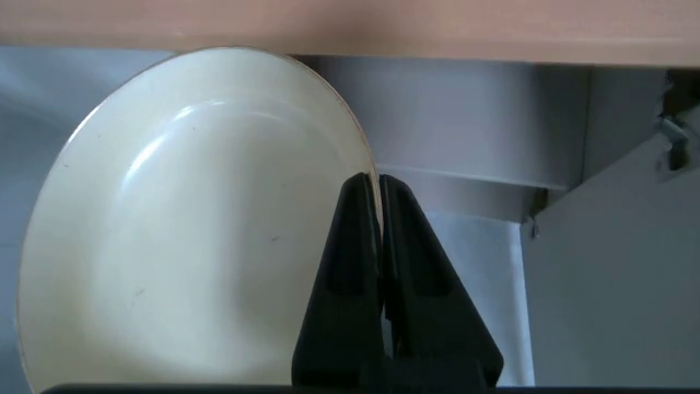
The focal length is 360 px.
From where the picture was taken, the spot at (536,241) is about 62.5 centimetres away.
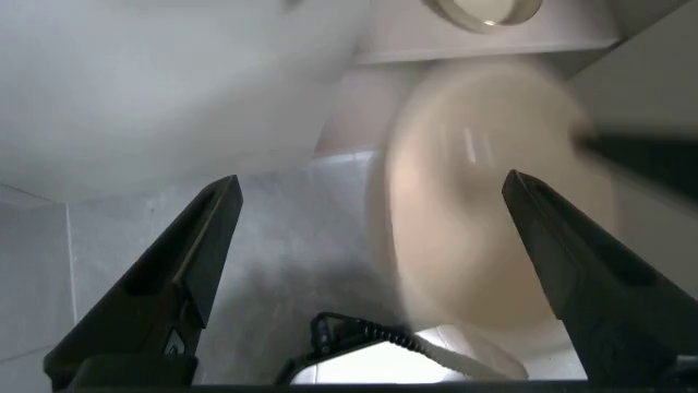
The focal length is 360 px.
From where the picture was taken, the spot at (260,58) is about 29.4 centimetres away.
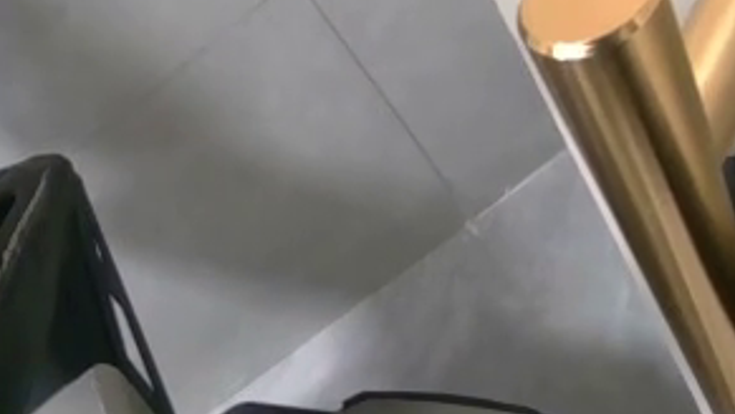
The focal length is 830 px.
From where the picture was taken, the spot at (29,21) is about 62.5 centimetres away.
